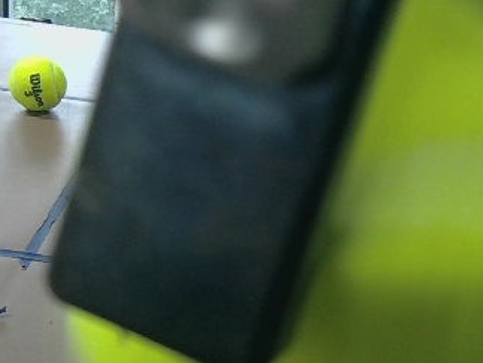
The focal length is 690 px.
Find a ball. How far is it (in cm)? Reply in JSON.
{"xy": [35, 79], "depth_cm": 82.7}
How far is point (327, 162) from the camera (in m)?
0.083
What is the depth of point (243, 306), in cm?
9.1
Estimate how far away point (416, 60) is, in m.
0.105
